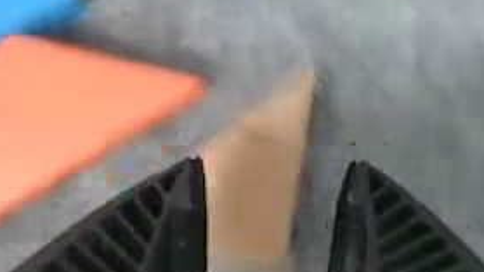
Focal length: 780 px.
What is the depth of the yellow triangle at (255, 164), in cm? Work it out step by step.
True size ≈ 1.8 cm
Edge pixels: (201, 157), (301, 171)
Apparent size = √((301 - 201)² + (171 - 157)²) = 101 px
Depth = focal length · true size / apparent size = 780 · 1.8 / 101 = 13.9 cm
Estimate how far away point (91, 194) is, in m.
0.14
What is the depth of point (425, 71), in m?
0.14
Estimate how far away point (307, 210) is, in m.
0.14
